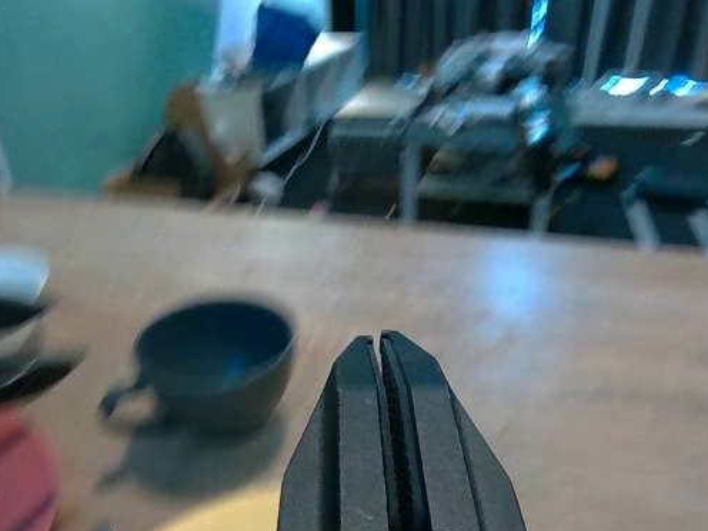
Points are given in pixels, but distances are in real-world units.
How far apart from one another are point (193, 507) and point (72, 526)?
0.205 feet

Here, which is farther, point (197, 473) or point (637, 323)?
point (637, 323)

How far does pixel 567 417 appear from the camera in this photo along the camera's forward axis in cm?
35.4

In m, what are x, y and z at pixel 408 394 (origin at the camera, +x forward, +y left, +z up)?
(0.081, -0.008, -0.018)

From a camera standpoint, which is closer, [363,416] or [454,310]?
[363,416]

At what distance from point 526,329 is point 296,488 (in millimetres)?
385

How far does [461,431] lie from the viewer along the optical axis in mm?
83

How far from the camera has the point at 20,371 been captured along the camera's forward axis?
253 millimetres

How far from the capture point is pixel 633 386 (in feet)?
1.24

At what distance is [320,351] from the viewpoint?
1.355 ft

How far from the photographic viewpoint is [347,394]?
8.2 cm

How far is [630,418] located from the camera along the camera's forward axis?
35.2 centimetres

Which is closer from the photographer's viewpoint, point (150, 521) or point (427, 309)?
point (150, 521)

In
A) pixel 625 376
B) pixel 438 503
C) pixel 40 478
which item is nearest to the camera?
pixel 438 503

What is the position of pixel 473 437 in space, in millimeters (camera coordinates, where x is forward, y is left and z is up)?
(83, -17, -25)

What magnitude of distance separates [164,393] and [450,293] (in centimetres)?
25.7

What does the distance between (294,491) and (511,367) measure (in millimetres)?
343

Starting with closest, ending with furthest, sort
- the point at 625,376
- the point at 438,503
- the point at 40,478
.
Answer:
the point at 438,503, the point at 40,478, the point at 625,376

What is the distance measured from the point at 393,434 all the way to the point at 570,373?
346 mm

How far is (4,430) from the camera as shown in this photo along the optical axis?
31.2 cm

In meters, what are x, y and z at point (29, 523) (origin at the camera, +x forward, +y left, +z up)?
(0.259, 0.154, -0.122)

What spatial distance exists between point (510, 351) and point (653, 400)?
3.57 inches

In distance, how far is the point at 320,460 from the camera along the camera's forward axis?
0.249 ft
